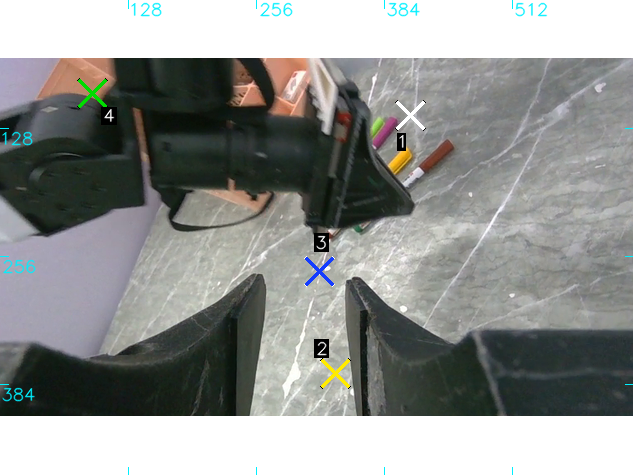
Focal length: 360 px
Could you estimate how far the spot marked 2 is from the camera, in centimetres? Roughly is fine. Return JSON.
{"estimate_cm": 37}

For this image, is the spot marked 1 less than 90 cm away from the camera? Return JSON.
{"estimate": true}

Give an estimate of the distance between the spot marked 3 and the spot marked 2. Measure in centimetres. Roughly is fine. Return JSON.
{"estimate_cm": 12}

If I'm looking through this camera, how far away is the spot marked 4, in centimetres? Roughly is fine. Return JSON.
{"estimate_cm": 62}

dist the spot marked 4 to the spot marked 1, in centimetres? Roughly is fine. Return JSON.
{"estimate_cm": 54}

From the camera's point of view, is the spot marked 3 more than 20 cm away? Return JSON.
{"estimate": true}

